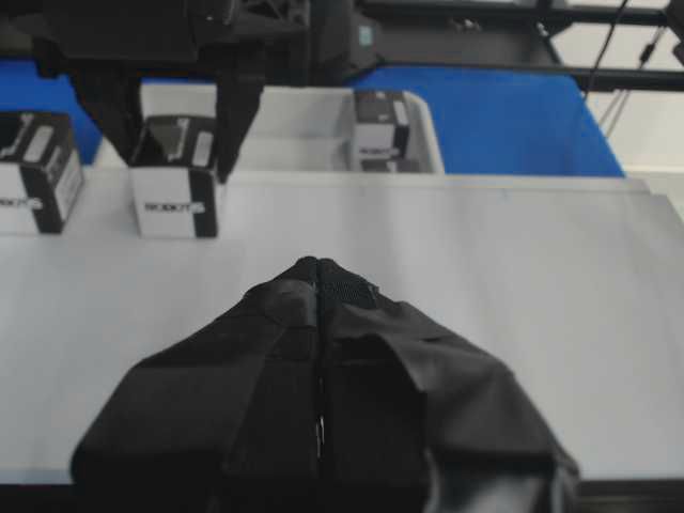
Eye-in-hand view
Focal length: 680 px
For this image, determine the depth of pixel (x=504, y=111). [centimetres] That's 70.3 cm.
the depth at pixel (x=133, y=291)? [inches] Roughly 16.0 in.
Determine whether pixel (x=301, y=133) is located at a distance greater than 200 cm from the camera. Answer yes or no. no
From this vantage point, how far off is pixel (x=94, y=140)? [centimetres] Pixel (x=94, y=140) sits about 63.2 cm away.
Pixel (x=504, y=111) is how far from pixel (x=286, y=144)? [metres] Best guess: 0.232 m.
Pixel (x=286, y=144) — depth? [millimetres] Its depth is about 653 mm.
